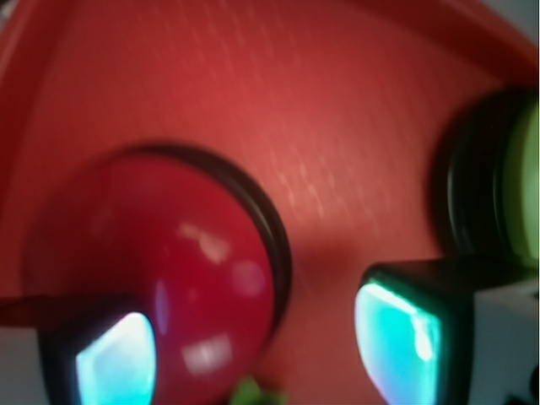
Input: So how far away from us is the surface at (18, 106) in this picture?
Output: 8.9 centimetres.
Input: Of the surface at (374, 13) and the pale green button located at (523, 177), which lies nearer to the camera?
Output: The pale green button located at (523, 177).
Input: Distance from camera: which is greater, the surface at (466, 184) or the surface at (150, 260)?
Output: The surface at (466, 184).
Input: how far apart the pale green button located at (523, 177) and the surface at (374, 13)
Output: 7.5 centimetres.
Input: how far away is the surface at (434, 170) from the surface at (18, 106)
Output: 15.3 centimetres.
